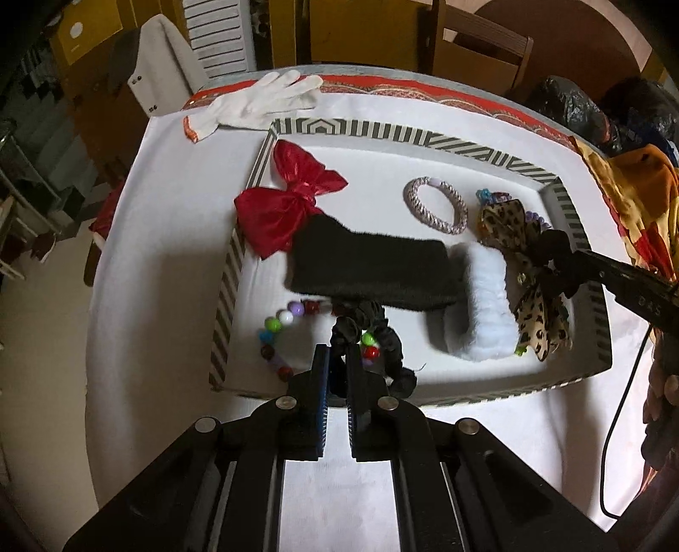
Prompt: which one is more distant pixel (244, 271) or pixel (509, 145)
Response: Pixel (509, 145) is further away.

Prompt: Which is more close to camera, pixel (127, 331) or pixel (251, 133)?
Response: Pixel (127, 331) is nearer.

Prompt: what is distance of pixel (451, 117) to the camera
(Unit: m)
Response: The depth is 0.287 m.

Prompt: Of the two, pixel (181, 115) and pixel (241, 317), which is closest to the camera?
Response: Pixel (241, 317) is nearer the lens.

